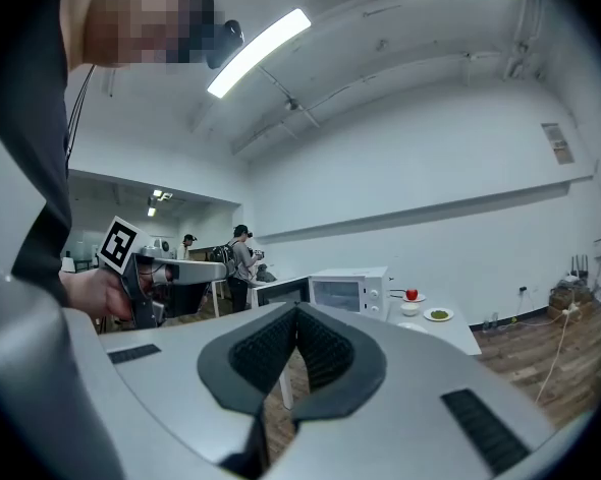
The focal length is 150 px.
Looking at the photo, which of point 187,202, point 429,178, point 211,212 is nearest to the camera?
point 429,178

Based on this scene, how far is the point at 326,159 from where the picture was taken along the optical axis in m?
2.02

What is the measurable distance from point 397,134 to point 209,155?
117.42 inches

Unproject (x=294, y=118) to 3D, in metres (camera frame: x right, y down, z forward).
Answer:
(-0.086, -1.878, 1.974)

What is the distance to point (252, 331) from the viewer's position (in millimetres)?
71

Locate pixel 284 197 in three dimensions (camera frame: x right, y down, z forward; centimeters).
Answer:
(-26.1, -69.7, 246.3)

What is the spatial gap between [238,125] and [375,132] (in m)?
2.24

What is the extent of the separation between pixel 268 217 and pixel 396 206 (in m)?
2.02

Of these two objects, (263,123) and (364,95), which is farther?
(263,123)

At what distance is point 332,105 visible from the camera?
5.678 ft

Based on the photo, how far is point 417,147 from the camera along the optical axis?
4.363ft

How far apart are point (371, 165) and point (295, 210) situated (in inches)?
48.85

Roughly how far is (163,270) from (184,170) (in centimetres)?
274.9

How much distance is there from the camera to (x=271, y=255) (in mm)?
2787

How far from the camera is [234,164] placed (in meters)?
2.75

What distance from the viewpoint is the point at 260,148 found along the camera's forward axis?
2.70 metres

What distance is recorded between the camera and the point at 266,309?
10.0 centimetres

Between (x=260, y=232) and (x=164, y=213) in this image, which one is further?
(x=164, y=213)

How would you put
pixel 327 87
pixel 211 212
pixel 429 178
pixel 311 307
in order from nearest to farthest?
1. pixel 311 307
2. pixel 429 178
3. pixel 327 87
4. pixel 211 212

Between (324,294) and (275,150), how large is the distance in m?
2.68

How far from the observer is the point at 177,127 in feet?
5.79

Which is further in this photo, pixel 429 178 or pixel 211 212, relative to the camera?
pixel 211 212

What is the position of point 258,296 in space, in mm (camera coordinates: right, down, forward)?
(-188, 255, 660)
